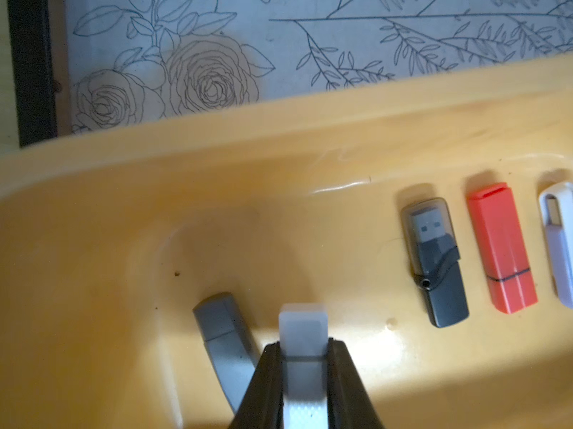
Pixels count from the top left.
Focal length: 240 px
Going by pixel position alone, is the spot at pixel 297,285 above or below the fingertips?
above
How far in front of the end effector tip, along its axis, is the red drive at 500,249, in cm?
2.4 cm
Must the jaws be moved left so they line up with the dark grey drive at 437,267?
no
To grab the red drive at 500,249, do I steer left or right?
right
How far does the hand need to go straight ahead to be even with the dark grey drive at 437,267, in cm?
2.1 cm
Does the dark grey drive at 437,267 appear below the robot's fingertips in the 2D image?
no
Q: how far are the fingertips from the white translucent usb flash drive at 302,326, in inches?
0.6 in
